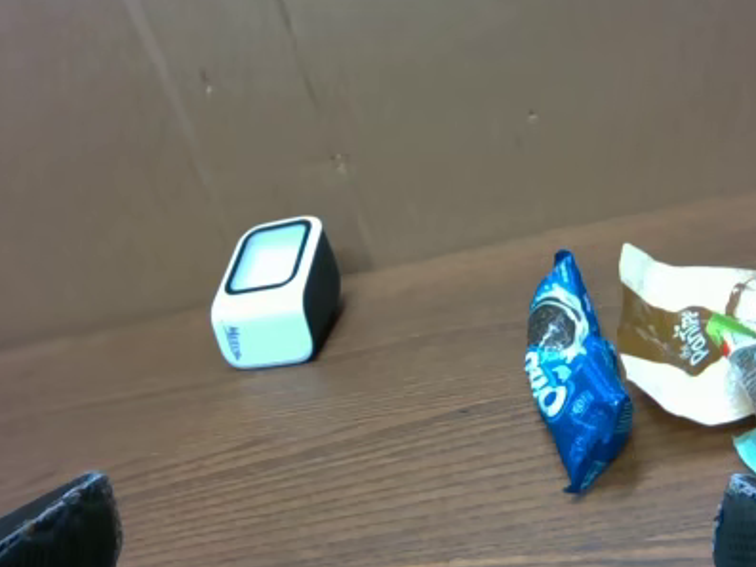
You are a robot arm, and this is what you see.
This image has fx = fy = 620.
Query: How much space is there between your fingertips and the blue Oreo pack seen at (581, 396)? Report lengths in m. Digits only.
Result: 0.248
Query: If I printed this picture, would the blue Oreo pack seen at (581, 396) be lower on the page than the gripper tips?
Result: no
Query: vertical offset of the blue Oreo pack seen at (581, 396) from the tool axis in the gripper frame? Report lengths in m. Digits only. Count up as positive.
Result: -0.119
